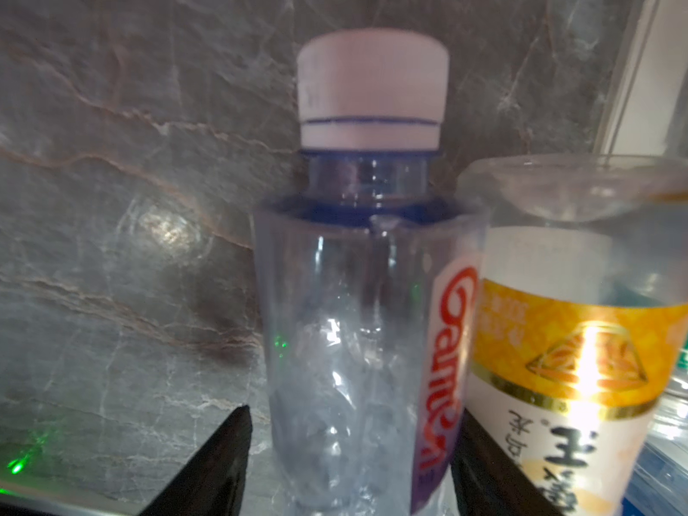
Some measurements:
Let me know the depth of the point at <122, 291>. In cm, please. 9.6 cm
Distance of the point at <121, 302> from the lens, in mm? 97 mm
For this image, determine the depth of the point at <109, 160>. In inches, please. 3.3 in
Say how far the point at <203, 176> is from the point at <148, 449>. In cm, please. 10.5 cm
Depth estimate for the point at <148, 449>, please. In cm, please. 11.8 cm
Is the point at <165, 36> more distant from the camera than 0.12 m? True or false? False
